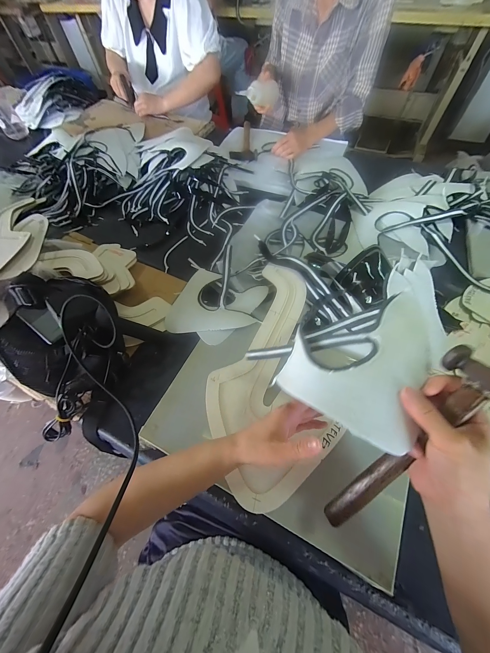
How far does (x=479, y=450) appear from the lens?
0.204 m

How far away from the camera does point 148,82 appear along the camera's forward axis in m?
1.014

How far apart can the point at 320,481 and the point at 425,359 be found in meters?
0.237

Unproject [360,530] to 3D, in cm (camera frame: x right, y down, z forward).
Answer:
(15.8, 27.7, 32.9)

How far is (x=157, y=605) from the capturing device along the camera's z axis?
186 mm

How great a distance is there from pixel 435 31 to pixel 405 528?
243.9cm

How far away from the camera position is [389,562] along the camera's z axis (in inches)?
12.28

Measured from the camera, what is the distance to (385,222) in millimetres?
618

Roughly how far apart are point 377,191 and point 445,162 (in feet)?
5.925

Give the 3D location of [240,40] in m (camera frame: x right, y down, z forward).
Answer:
(-0.029, -2.059, 1.739)

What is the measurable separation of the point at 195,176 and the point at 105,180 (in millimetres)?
304

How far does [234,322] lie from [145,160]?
0.706 metres

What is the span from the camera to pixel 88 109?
98.3cm

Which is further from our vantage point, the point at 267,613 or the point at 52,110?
the point at 52,110

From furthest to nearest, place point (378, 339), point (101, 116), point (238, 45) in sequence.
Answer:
point (238, 45)
point (101, 116)
point (378, 339)

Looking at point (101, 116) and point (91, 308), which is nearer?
point (91, 308)

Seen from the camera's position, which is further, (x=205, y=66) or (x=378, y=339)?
(x=205, y=66)

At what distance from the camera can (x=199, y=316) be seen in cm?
51.3

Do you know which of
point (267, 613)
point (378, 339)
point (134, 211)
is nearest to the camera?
point (267, 613)

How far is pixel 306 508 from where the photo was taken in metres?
0.343

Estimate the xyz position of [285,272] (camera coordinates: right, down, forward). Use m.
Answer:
(0.092, -0.123, 0.553)

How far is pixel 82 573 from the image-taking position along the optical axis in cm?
17.2

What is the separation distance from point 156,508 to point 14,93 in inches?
70.13
